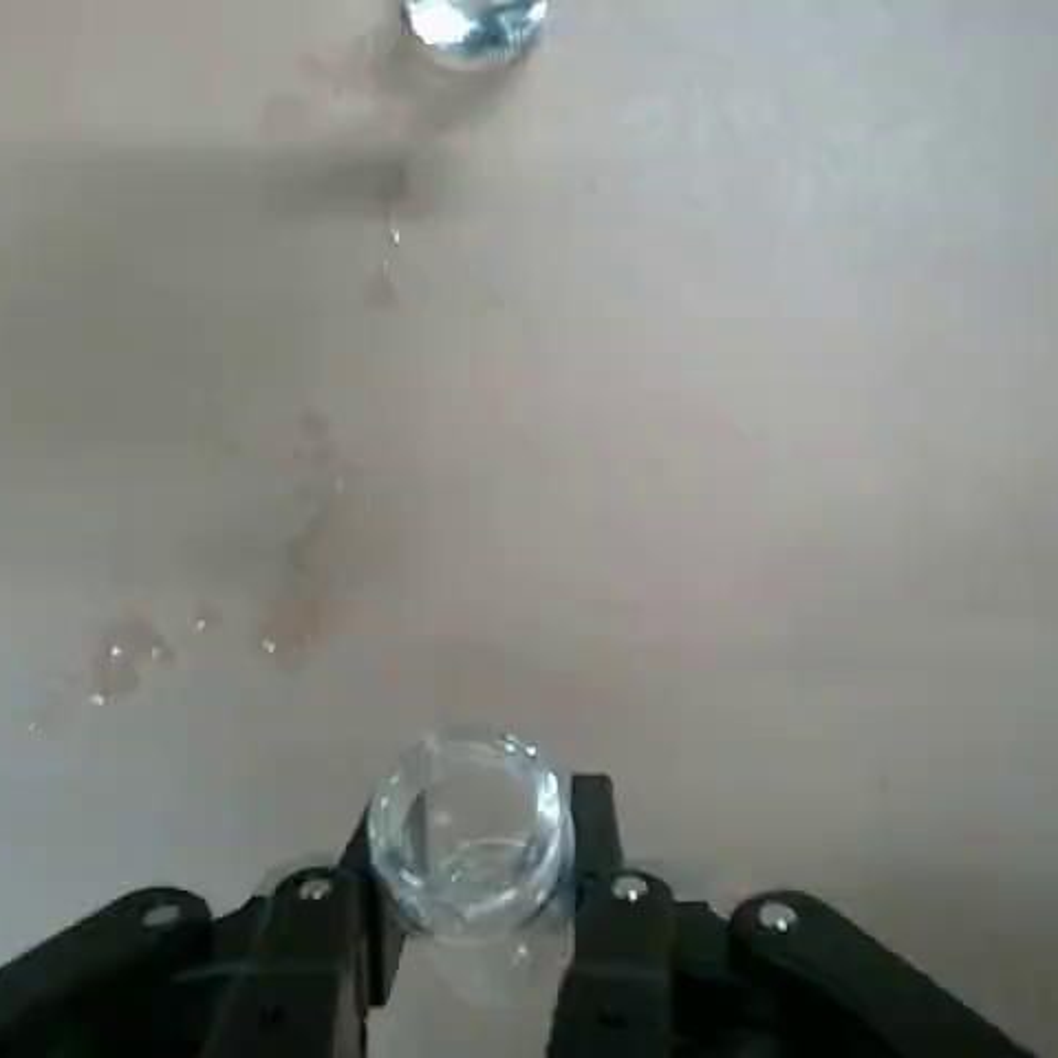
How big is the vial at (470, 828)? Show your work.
Physical span ≈ 3.1 cm
Endpoints: (470, 728), (470, 942)
Span in the image = 942 - 728 = 214 px
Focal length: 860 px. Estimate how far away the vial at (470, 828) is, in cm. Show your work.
Depth = focal length × physical span / span in the image = 860 × 3.1 / 214 = 12.5 cm
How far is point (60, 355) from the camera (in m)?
0.310
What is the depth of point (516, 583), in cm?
29.5
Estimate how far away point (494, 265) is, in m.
0.317
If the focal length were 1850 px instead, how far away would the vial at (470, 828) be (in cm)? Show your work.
Depth = focal length × physical span / span in the image = 1850 × 3.1 / 214 = 26.8 cm
